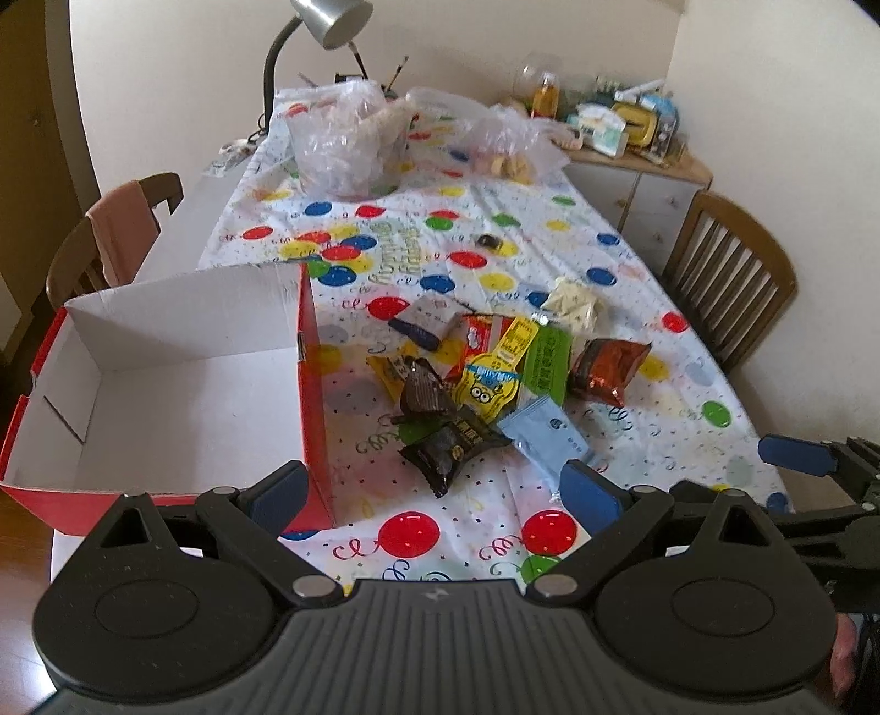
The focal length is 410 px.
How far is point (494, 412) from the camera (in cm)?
35.1
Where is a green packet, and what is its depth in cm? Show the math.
Location: (548, 361)
Edges: (527, 352), (568, 371)
Size in pixels = sqrt((568 - 527)^2 + (371 - 352)^2) = 45 px
Actual size: about 4.2 cm
Depth = focal length * actual size / size in pixels = 410 * 4.2 / 45 = 38.3 cm
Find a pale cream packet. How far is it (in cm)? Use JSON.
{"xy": [572, 303], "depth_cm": 42.9}
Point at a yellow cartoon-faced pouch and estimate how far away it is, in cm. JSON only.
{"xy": [490, 380], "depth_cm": 36.0}
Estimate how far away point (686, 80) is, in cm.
85.6
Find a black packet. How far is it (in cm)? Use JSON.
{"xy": [451, 446], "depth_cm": 31.1}
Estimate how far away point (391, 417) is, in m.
0.354
